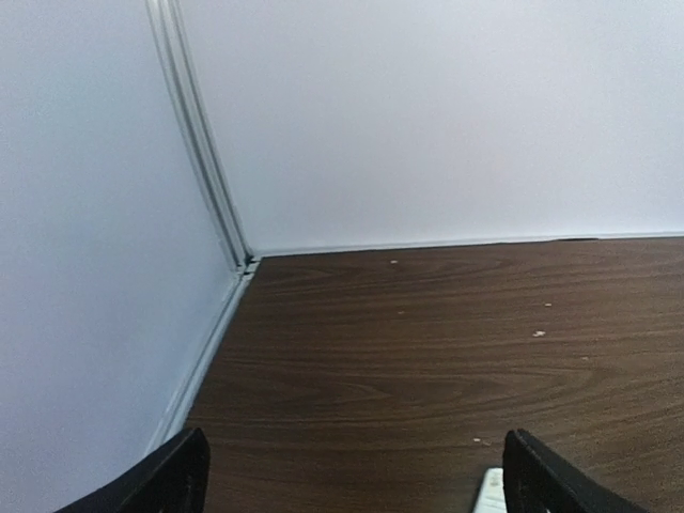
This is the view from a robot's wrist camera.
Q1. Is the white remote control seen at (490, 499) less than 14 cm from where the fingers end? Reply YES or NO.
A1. NO.

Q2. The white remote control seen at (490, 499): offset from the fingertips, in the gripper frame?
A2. Right: 9.6 cm / down: 14.5 cm / forward: 5.6 cm.

